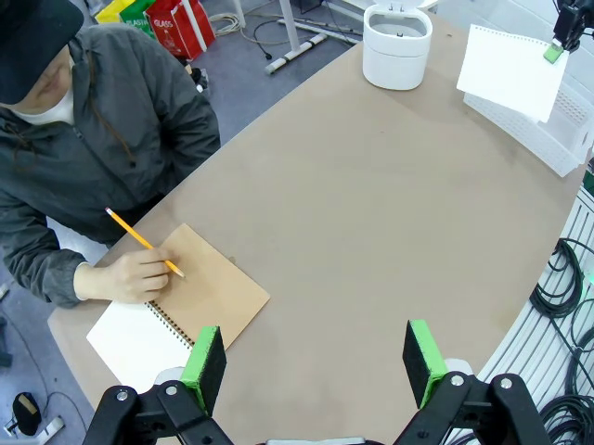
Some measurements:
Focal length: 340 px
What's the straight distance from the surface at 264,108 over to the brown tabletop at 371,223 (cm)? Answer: 150.4
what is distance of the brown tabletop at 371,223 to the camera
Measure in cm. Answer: 52.7
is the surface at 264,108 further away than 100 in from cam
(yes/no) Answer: No.
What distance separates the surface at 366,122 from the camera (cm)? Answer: 60.6
